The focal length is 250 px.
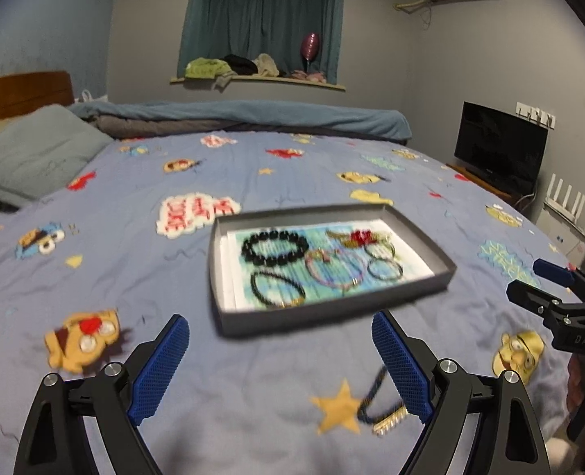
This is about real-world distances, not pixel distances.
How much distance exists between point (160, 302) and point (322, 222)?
27.3 centimetres

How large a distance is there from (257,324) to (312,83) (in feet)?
7.945

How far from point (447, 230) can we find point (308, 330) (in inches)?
14.91

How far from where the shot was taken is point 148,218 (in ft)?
1.270

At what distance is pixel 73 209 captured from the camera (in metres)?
0.374

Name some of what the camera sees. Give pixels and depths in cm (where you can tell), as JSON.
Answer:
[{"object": "folded blanket", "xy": [240, 118], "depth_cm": 107.7}, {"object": "shallow grey tray", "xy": [334, 311], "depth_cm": 24.0}, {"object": "blue cartoon-print sheet", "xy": [117, 264], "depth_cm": 28.1}, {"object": "gold clasp", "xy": [389, 422], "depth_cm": 15.5}, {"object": "black bead bracelet", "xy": [275, 247]}, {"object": "TV", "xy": [501, 145]}]

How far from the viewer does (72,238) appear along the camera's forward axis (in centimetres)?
30.5

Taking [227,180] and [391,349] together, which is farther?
[227,180]

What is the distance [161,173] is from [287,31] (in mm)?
2710

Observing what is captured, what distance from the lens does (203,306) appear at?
0.821 feet

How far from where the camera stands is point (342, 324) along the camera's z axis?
0.243 metres

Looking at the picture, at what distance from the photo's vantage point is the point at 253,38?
2.101 m

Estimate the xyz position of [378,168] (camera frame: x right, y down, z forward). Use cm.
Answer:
(27.5, -22.0, 75.6)

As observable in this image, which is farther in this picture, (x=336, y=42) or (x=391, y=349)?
(x=336, y=42)

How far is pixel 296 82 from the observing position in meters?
2.040

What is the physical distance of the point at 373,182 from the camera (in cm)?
63.7

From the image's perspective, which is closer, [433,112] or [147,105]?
[147,105]

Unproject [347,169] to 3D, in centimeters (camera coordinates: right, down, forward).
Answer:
(16.2, -20.1, 71.4)
